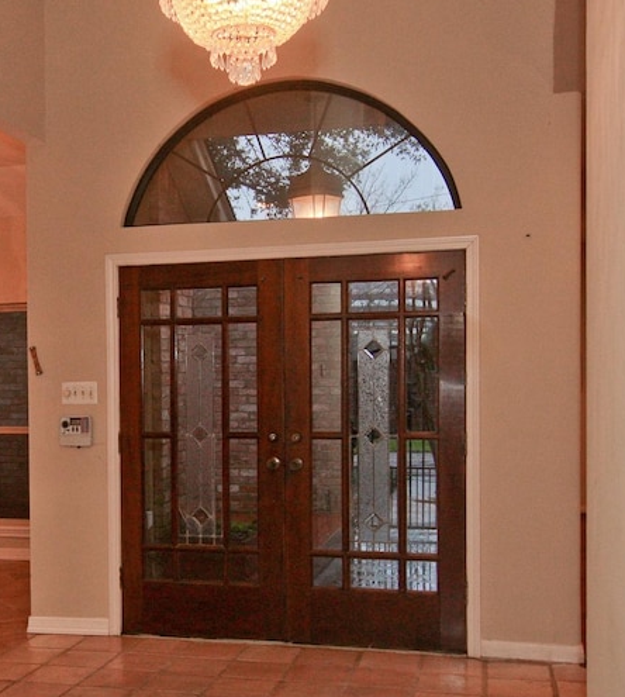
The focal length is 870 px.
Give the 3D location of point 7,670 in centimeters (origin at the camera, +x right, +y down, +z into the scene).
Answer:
(-157, 166, 442)

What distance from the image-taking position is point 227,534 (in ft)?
16.0

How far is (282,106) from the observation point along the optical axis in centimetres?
493

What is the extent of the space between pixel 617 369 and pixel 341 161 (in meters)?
3.02

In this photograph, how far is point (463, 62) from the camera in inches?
183

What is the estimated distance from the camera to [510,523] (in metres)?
4.60

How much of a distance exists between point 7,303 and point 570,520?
186 inches

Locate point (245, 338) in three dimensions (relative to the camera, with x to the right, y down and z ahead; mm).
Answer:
(-376, -55, 4877)

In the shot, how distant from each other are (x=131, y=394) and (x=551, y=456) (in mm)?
2320

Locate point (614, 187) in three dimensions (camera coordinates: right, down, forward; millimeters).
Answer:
(732, -390, 2168)

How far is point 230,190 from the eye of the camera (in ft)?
16.2

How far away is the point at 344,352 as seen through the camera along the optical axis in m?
4.75

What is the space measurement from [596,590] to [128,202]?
3.45 m

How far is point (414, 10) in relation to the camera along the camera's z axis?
185 inches

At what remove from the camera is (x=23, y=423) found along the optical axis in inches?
281

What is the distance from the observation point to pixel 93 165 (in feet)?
16.5

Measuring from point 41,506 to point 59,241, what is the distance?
5.12 ft

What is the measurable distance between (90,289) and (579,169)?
108 inches
